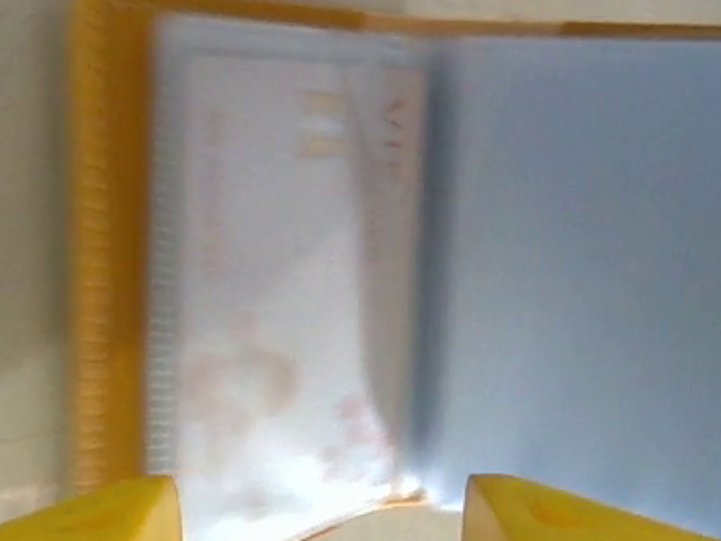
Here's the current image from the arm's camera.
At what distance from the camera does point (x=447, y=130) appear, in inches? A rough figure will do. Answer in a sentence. Measured from the camera, point (x=447, y=130) is 6 inches away.
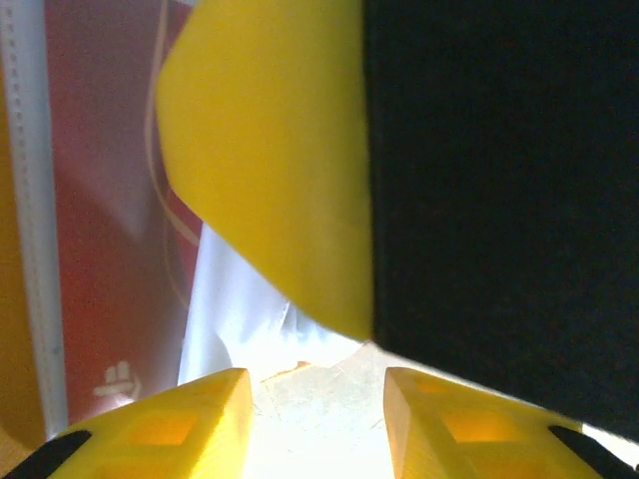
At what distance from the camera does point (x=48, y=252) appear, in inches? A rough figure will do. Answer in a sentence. Measured from the camera, point (x=48, y=252) is 3 inches away.
